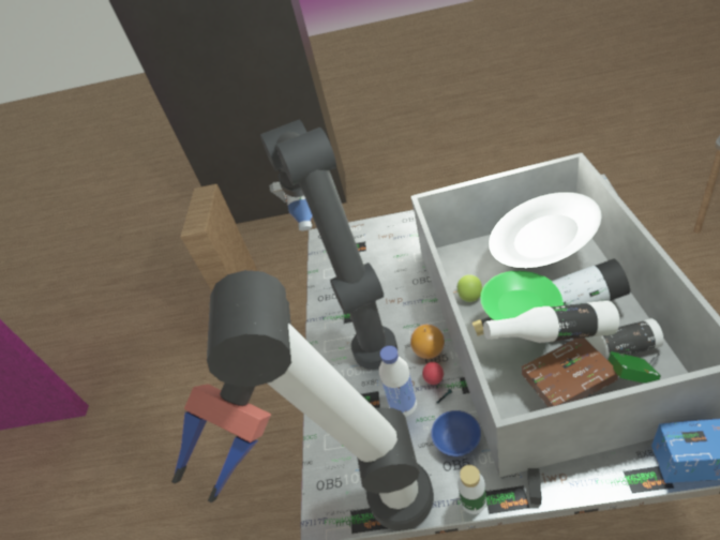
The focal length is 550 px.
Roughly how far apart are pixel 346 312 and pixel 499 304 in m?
0.297

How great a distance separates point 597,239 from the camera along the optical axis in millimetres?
1247

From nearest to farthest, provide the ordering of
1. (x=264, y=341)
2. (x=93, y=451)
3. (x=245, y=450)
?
1. (x=264, y=341)
2. (x=245, y=450)
3. (x=93, y=451)

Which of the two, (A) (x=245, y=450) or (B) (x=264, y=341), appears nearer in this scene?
(B) (x=264, y=341)

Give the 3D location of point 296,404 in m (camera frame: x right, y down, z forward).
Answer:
(-0.076, 0.162, 0.662)

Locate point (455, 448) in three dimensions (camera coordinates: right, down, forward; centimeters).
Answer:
(17.2, 32.0, 98.1)

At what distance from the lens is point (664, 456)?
0.858 meters

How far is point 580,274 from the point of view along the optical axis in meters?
1.056

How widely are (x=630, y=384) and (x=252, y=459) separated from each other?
1.495 m

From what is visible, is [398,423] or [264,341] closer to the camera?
[264,341]

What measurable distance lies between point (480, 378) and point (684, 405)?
0.323 m

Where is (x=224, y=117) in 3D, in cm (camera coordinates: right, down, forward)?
(-66.0, -74.3, 269.5)

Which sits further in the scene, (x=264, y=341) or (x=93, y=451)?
(x=93, y=451)

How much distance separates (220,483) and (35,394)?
1.848m

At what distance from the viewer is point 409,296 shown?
1.267m

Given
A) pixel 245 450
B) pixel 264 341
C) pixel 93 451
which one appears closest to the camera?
pixel 264 341

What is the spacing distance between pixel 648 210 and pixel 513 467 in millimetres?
2090

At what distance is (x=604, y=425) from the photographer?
2.838ft

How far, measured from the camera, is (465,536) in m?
1.732

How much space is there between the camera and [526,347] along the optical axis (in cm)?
110.1

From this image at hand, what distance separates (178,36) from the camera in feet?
7.944

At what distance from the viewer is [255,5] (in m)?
2.346

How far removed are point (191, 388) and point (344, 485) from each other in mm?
1570
